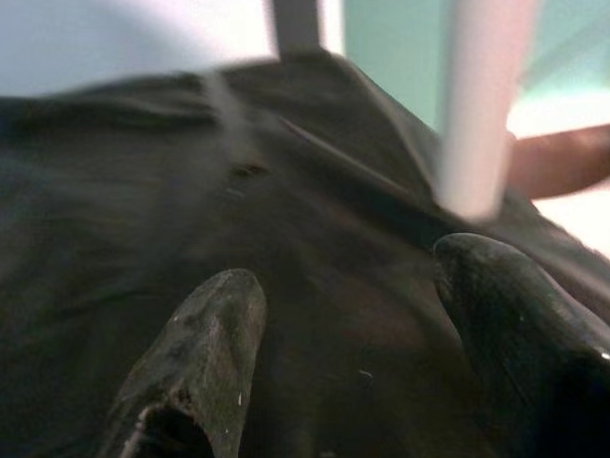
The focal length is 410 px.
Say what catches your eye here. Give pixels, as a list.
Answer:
- white leg (482,97)

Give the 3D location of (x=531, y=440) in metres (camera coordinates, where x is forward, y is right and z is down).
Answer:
(0.064, 0.036, 0.033)

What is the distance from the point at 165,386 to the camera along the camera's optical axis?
60mm

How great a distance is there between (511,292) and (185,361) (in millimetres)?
56

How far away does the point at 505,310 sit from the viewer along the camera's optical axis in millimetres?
69

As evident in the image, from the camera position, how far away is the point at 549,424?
2.40 inches

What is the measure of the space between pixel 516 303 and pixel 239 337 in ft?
0.168

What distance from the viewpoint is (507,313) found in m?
0.069

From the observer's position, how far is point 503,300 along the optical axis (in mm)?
70

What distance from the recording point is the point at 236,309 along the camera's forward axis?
81mm

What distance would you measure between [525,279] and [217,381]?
56 millimetres

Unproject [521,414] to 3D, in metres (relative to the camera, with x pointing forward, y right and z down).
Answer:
(0.065, 0.035, 0.030)

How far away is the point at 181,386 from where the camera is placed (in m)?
0.060

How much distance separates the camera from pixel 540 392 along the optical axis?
0.062 m
